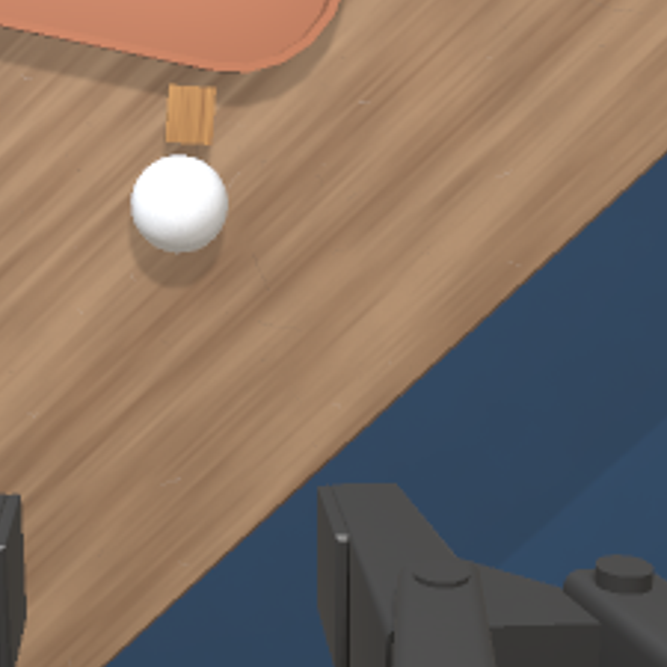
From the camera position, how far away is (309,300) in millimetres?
556

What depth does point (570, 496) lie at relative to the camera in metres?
1.265

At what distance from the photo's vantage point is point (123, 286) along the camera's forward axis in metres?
0.544

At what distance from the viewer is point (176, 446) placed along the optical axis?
0.560m

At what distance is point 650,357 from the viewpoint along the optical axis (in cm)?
124.9

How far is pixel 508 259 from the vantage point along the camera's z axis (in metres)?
0.565

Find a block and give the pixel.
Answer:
(191, 114)

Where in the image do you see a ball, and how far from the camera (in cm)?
(179, 203), 50.1 cm
